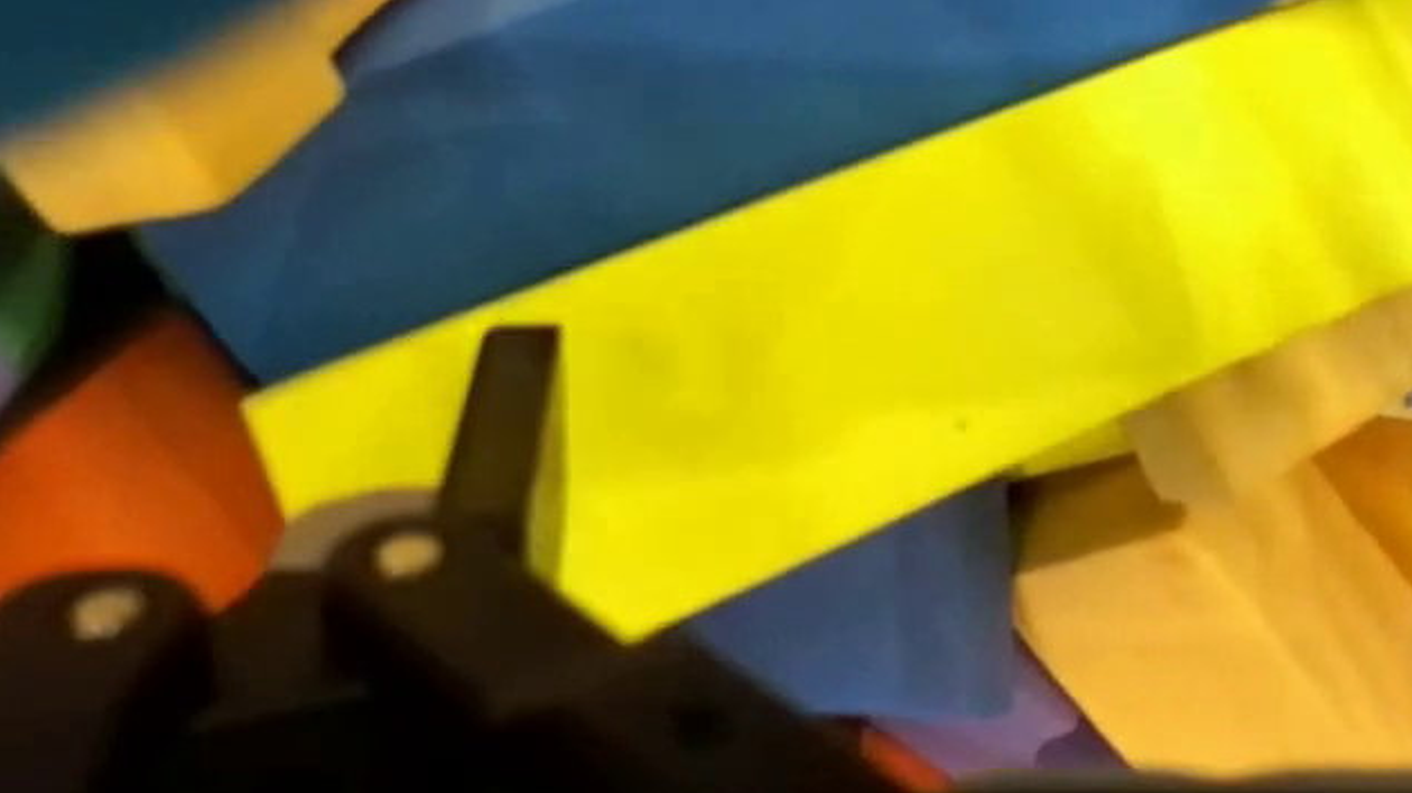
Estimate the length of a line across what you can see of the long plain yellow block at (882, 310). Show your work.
Real size ≈ 3.7 cm
Edge pixels: (831, 176), (950, 490)
Apparent size = √((950 - 831)² + (490 - 176)²) = 336 px
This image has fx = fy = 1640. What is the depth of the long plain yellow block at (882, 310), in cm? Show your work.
Depth = focal length · real size / apparent size = 1640 · 3.7 / 336 = 18.1 cm
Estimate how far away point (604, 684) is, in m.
0.092
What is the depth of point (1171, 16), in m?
0.197
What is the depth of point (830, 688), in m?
0.226
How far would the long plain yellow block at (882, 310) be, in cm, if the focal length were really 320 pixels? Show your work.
Depth = focal length · real size / apparent size = 320 · 3.7 / 336 = 3.5 cm
